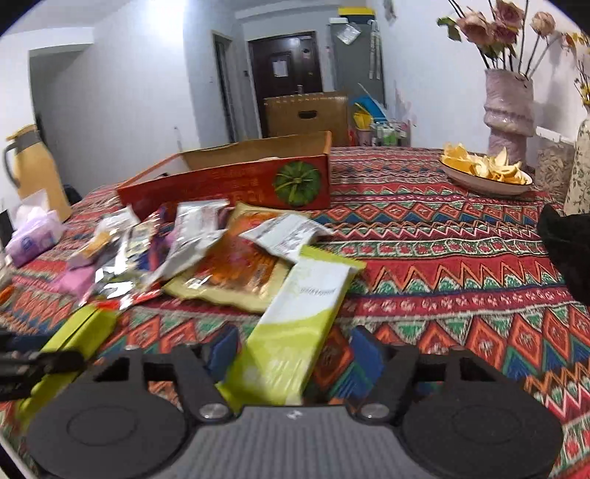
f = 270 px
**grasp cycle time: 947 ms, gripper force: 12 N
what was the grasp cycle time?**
The grasp cycle time was 947 ms.

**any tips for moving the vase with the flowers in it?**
Grip it gently around the body and keep it upright so it doesn't tip over.

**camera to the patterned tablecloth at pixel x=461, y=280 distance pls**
Around 19.7 centimetres.

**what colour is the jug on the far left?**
tan with a dark handle

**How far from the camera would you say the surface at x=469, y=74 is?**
I'd say 70.3 centimetres.

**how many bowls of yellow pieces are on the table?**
There is one.

